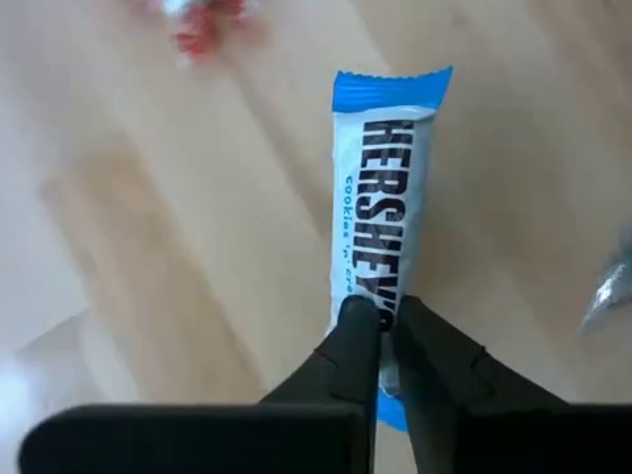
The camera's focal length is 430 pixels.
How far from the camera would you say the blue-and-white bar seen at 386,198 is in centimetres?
approx. 9.8 cm
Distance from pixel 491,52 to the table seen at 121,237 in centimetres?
approx. 14.0 cm
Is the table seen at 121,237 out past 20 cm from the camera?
no
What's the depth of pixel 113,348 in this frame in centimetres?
approx. 16.0 cm
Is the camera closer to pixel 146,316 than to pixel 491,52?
no
